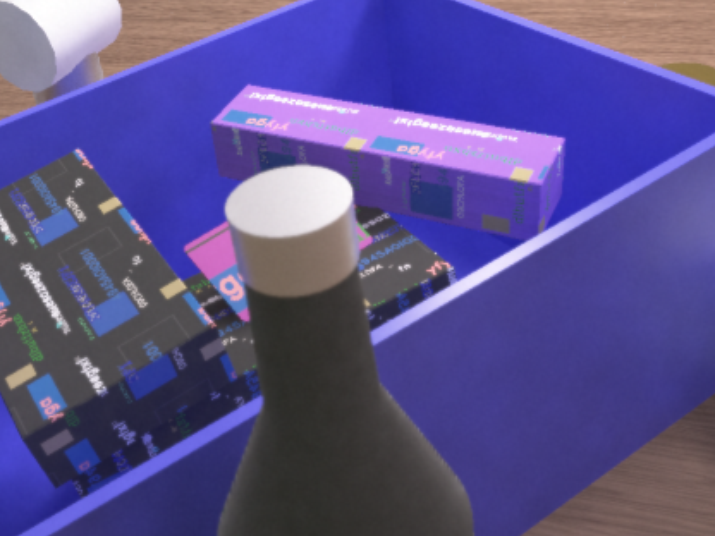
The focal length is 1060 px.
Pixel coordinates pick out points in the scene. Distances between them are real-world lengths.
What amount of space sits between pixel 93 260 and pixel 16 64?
26.6 centimetres

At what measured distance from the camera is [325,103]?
0.61 m

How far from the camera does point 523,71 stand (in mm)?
631

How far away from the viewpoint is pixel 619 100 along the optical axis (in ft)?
1.90

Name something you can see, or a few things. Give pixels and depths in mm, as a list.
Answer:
- bottle (332,450): 273 mm
- box (76,315): 479 mm

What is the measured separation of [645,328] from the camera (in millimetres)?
522

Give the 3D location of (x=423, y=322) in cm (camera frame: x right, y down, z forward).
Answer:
(2.6, 2.1, 41.4)

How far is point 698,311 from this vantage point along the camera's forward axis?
0.55 metres

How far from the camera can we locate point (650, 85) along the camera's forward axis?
0.56 metres

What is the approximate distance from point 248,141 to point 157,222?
0.376 feet

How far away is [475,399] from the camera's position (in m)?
0.46

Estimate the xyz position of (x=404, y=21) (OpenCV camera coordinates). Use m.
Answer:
(0.032, -0.165, 0.705)

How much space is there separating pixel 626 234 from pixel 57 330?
259 millimetres

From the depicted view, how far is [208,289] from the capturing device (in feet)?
1.83
